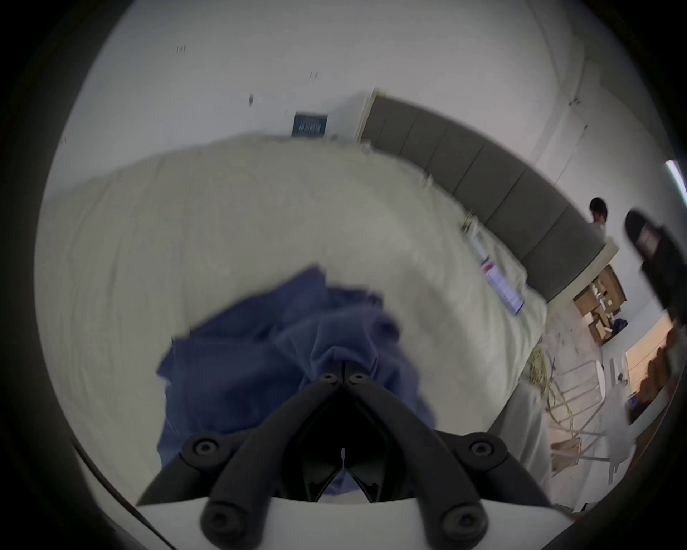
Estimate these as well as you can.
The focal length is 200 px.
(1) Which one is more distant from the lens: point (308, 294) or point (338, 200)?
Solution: point (338, 200)
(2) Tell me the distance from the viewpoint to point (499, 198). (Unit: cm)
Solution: 47.0
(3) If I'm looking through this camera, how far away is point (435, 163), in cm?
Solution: 62.3
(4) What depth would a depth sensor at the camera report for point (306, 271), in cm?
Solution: 29.0
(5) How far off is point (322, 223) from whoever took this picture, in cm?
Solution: 37.6
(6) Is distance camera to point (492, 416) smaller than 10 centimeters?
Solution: No.
